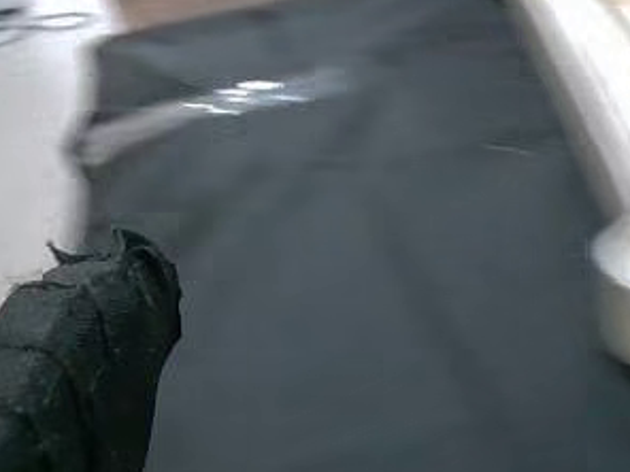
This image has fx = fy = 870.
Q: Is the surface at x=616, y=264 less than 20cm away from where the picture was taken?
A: No.
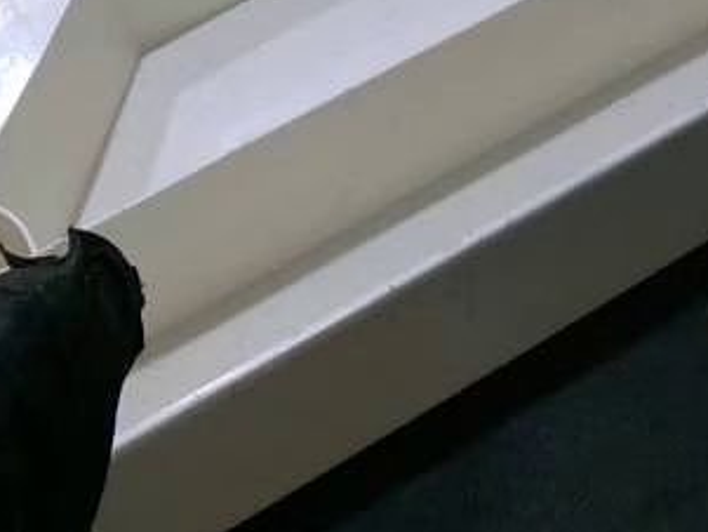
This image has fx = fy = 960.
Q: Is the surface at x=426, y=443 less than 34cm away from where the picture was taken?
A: Yes.
